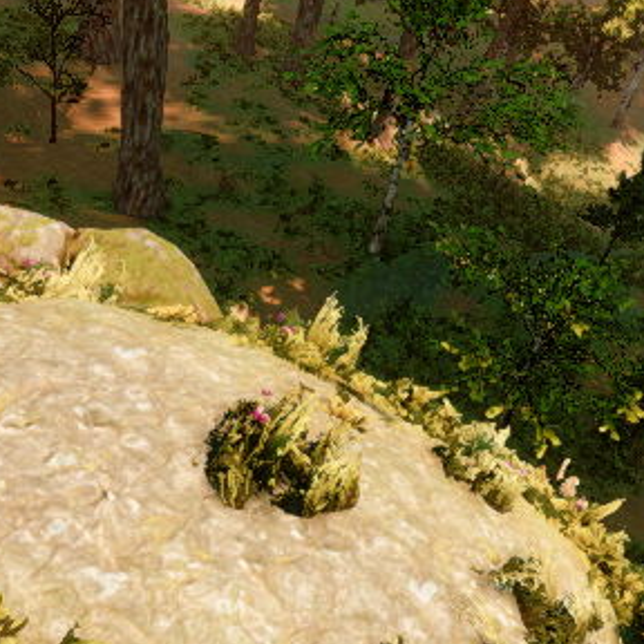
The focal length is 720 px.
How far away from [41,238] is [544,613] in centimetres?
649

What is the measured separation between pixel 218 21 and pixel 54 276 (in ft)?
103

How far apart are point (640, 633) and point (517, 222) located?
22.0 m

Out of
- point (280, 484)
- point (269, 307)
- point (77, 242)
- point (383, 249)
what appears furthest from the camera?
point (383, 249)

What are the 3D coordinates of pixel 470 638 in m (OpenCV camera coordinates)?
(0.66, 1.36, 3.09)

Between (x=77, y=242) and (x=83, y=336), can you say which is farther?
(x=77, y=242)

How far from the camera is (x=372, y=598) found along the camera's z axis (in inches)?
118

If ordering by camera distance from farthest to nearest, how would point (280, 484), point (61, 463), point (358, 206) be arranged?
point (358, 206) > point (280, 484) > point (61, 463)

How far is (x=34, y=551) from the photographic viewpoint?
274cm

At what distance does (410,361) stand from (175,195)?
8.12m

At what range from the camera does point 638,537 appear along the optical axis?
13593 mm

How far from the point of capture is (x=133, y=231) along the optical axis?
8786 millimetres

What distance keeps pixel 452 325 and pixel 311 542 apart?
49.9ft

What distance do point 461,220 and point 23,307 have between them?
20092 mm

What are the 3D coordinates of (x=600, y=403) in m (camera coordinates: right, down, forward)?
(4.69, 1.36, 11.49)

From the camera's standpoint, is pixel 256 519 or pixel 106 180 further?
pixel 106 180

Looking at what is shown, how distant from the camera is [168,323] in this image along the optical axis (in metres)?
4.58

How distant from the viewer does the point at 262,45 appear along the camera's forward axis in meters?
31.9

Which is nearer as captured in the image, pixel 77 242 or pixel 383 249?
pixel 77 242

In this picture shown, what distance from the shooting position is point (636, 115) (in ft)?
129

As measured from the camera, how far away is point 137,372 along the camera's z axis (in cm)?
363

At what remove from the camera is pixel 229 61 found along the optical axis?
2794cm

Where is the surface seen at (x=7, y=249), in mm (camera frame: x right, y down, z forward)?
(-3097, -761, 7806)
